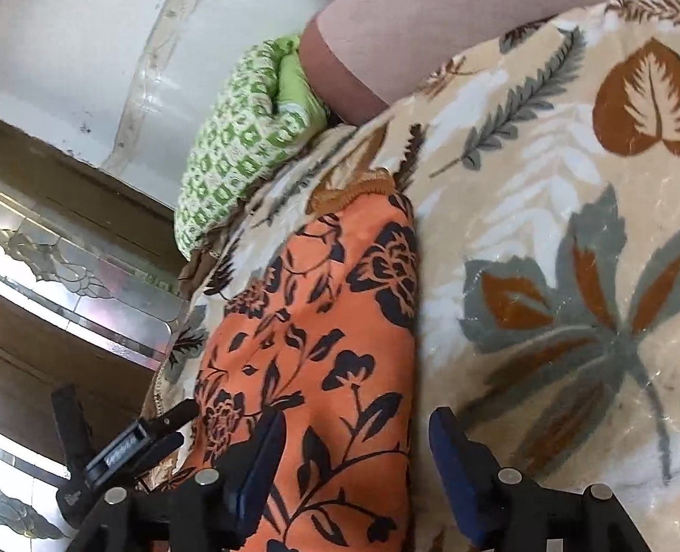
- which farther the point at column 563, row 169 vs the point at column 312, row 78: The point at column 312, row 78.
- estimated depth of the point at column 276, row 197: 55.0 cm.
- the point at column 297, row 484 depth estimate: 12.8 cm.
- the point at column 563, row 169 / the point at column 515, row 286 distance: 9.1 cm.
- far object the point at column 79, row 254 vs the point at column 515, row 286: The point at column 79, row 254.
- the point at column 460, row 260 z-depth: 20.1 cm.
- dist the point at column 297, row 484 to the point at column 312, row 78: 61.4 cm.
